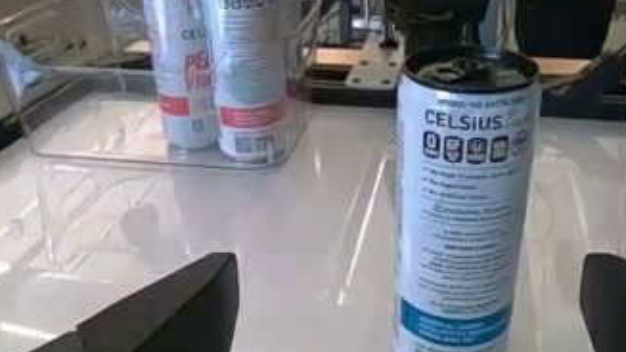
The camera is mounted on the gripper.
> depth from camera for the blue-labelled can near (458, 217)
24.8 cm.
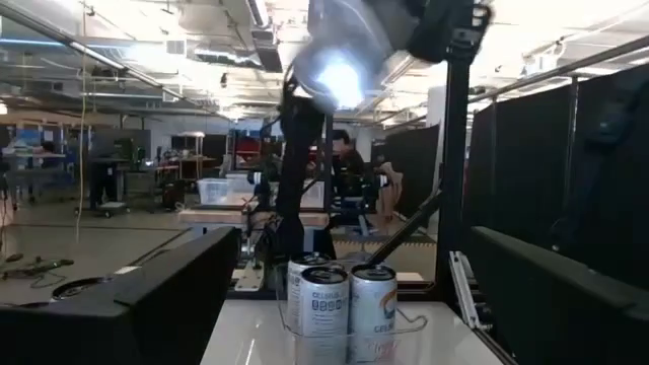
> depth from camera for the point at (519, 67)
424.1 cm.
